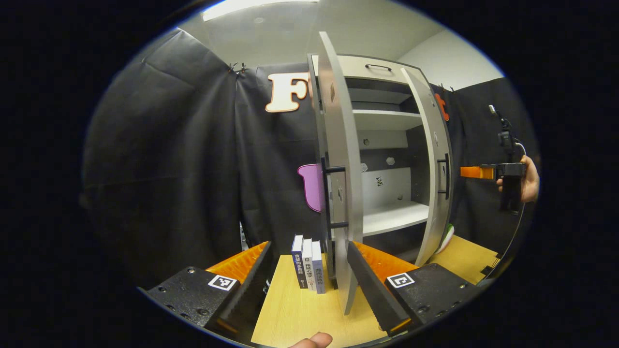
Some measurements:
Input: How far does the camera sit from pixel x=407, y=224 in cm?
Output: 45.5
Input: Give me the range from the camera to pixel x=232, y=218. [cm]
Output: 61.9
Input: Between pixel x=229, y=149 and pixel x=256, y=284, which is further from where the shot was taken?
Output: pixel x=229, y=149
Input: How far back from the lens is pixel x=278, y=111 in cm?
Output: 74.5
Input: What depth would a depth sensor at the camera report for pixel x=405, y=93 in cm?
Output: 50.3
